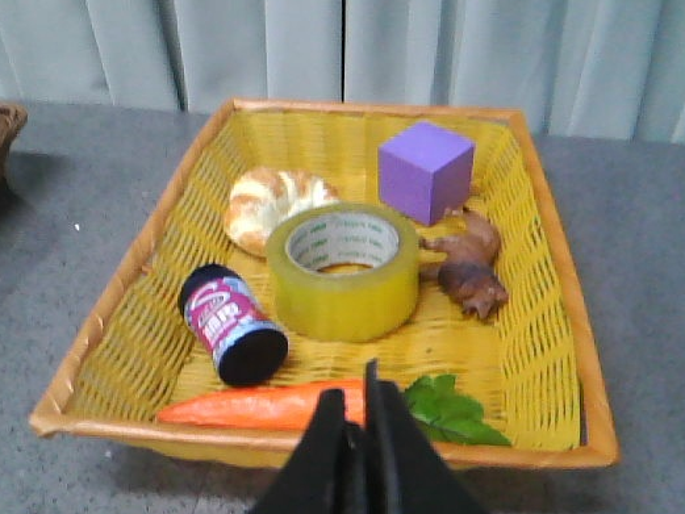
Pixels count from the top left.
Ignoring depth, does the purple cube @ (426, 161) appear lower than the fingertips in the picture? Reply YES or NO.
NO
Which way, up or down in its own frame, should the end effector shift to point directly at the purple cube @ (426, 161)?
Down
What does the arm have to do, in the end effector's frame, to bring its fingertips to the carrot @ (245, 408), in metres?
Left by 0.063m, down by 0.137m, forward by 0.216m
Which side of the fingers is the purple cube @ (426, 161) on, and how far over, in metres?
Right by 0.058m
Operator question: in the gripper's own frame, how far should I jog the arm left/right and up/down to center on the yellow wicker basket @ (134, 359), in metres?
Left by 0.134m, down by 0.125m
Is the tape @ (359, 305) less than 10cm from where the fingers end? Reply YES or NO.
NO
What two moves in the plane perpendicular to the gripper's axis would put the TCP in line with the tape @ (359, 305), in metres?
Right by 0.002m, down by 0.109m
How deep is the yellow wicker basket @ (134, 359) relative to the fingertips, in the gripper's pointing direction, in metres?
0.248m
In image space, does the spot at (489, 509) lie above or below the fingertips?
Below
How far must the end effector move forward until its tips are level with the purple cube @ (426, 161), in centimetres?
42.6cm
